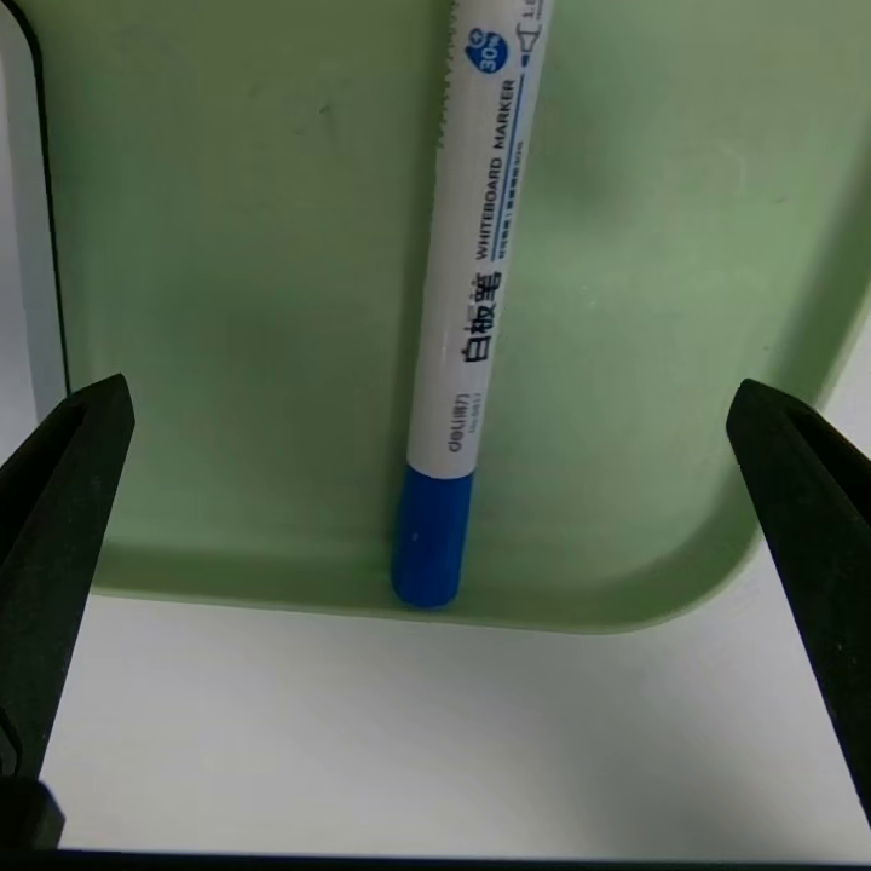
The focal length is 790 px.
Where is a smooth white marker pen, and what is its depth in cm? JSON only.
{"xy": [468, 167], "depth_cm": 13.6}
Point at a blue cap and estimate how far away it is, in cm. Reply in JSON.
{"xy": [436, 497], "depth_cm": 17.4}
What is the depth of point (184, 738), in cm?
23.9
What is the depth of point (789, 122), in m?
0.145
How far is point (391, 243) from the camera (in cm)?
15.8
